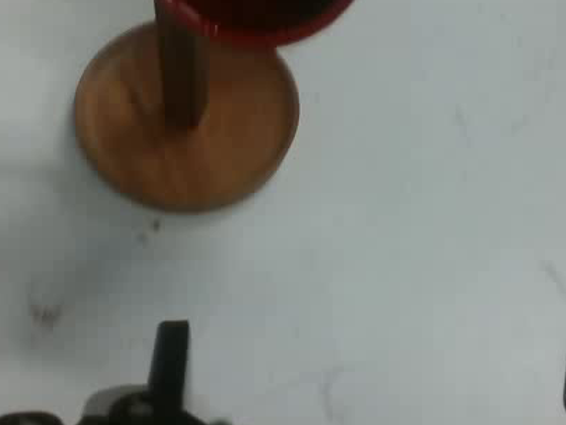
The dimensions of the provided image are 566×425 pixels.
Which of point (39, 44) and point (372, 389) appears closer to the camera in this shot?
point (372, 389)

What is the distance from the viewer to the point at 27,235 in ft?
1.718

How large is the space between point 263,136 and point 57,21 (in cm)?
18.7

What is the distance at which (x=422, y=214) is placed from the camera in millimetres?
547

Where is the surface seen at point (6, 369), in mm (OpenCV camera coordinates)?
(-159, 90, 481)

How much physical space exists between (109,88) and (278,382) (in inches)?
8.81

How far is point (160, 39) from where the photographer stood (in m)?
0.474

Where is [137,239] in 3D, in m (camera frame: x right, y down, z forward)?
(-0.091, 0.017, 0.526)

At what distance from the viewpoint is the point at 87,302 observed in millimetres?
504

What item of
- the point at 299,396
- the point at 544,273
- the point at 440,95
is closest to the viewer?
the point at 299,396

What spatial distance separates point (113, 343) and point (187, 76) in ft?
0.535

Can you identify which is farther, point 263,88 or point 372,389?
point 263,88

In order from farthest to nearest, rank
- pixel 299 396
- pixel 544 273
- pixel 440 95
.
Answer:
pixel 440 95 → pixel 544 273 → pixel 299 396

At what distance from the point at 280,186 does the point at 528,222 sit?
0.159 m

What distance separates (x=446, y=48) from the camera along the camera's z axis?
24.19 inches

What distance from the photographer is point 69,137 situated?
1.838 ft

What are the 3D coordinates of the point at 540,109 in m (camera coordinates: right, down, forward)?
(0.175, -0.071, 0.592)

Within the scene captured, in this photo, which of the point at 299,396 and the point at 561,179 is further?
the point at 561,179

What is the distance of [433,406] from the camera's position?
488mm

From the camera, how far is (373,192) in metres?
0.553

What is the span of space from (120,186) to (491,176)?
0.791 ft

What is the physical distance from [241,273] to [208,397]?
8.0cm

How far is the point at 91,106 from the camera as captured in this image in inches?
21.68
